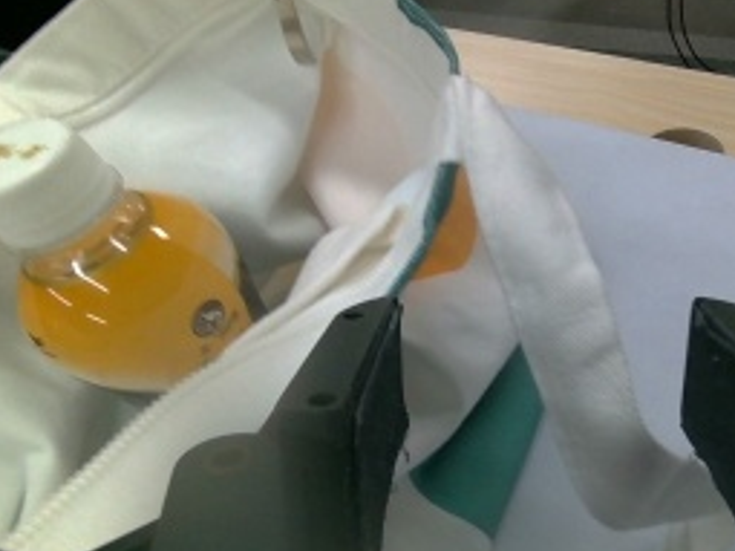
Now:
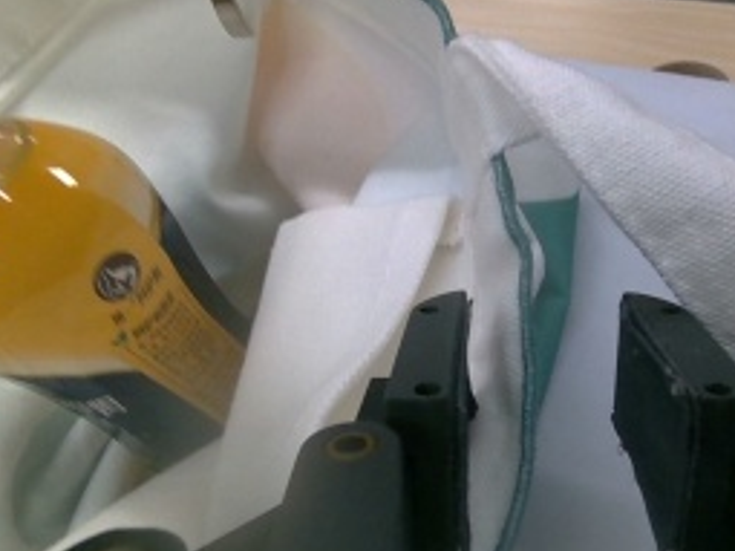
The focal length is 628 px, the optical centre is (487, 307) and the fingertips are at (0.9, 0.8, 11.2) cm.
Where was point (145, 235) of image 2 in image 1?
[228, 283]
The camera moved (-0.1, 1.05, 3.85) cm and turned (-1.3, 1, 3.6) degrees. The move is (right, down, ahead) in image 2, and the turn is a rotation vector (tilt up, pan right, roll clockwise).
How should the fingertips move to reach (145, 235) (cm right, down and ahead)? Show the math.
In image 1: (228, 283)
Lens distortion: small
With the camera's turn undone = (228, 283) rotated by (1.3, -1, -3.6) degrees = (213, 285)
Shift in x = 213 - 145 = 68 px
Pixels from centre = 213 - 487 = -274 px
Depth = (focal length * move right - pixels from centre * move ahead) / shift = (628 * (-0.1) - (-274) * 3.85) / 68 = (-62.8 - (-1054.9)) / 68 = 992.1 / 68 = 14.6 cm
Right of the camera = (x - centre x) * depth / focal length = (145 - 487) * 14.6 / 628 = -8.0 cm
Down from the camera = (y - centre y) * depth / focal length = (235 - 307) * 14.6 / 628 = -1.7 cm
From the fingertips = (right, down, depth) - fingertips = (-8.0, -1.7, 14.6) - (0.9, 0.8, 11.2) = (-8.9, -2.5, 3.4) cm
Would closing now pinch that exact spot? no
